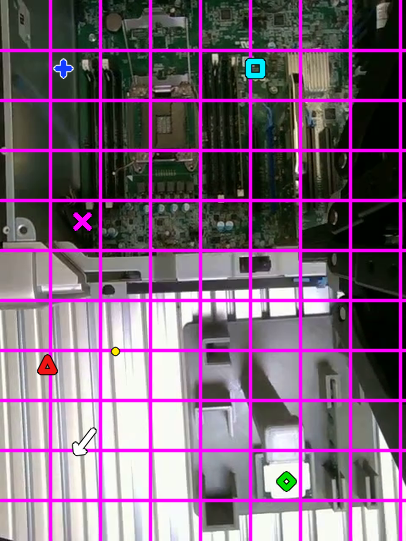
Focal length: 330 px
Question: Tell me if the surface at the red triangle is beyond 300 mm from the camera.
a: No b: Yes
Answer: b: Yes

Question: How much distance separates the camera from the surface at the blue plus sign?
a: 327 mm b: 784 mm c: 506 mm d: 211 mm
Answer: a: 327 mm

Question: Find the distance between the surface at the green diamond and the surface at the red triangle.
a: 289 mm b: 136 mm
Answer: a: 289 mm

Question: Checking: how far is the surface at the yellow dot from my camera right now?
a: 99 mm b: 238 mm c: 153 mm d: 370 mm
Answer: d: 370 mm

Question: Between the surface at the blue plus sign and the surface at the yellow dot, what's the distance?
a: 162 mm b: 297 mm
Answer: b: 297 mm

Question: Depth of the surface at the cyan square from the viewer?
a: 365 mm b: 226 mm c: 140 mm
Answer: a: 365 mm

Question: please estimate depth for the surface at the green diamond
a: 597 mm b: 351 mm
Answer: b: 351 mm

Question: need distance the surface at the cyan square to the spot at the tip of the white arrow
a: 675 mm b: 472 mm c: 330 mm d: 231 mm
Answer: b: 472 mm

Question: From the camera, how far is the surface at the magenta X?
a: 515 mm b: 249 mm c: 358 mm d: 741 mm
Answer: c: 358 mm

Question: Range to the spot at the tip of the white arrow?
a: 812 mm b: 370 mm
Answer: b: 370 mm

